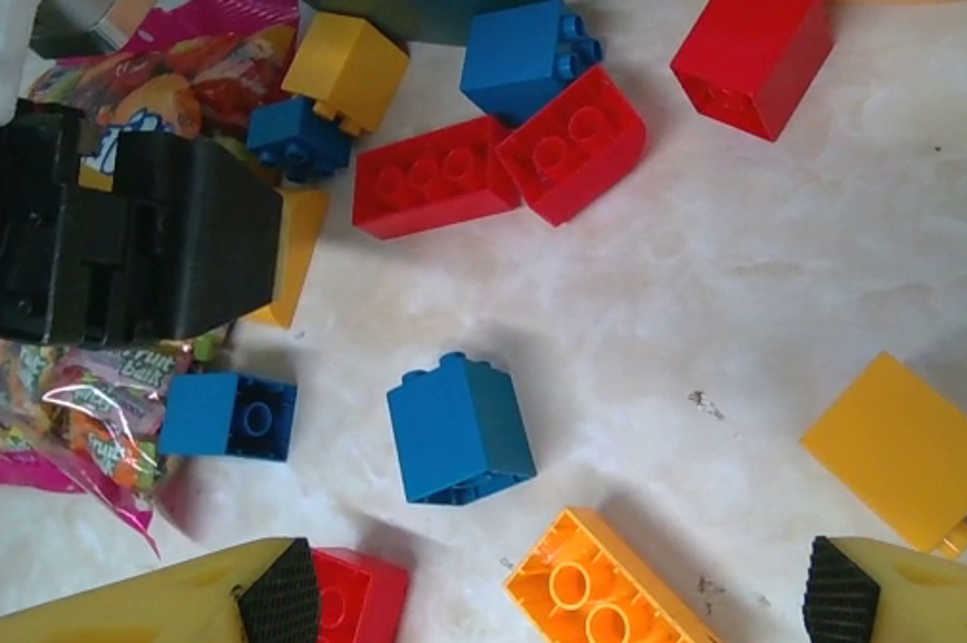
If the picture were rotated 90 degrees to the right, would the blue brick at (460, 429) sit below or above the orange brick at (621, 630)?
Above.
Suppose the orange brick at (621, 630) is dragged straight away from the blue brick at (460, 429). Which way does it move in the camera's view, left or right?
Right.
